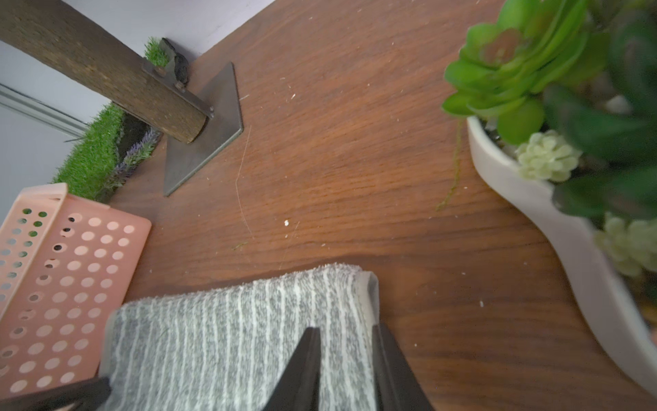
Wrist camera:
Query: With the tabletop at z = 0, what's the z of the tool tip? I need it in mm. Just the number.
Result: 53
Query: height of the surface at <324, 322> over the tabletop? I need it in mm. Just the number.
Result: 17
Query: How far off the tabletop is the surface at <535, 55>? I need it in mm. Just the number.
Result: 63
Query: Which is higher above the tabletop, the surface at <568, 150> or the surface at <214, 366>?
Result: surface at <568, 150>
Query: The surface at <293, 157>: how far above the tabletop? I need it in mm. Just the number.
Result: 0
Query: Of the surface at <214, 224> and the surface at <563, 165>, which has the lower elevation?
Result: surface at <214, 224>
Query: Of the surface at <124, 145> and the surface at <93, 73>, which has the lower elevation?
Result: surface at <124, 145>
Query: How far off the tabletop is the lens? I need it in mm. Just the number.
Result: 148
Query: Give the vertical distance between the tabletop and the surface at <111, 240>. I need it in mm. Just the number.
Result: 37
